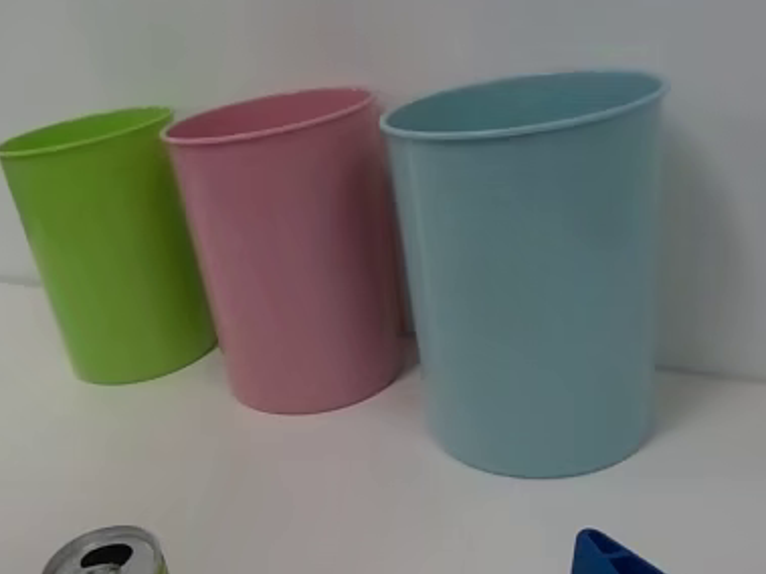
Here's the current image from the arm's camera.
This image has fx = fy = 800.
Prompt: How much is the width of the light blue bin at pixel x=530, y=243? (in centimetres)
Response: Roughly 14 cm.

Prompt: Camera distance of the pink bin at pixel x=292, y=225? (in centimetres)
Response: Estimated at 56 cm.

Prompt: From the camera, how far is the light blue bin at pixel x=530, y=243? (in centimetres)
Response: The depth is 43 cm.

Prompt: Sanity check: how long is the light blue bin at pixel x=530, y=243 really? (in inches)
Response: Around 10 in, longest side.

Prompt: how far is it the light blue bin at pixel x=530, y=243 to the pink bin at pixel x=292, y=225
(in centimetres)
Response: I'd say 18 cm.

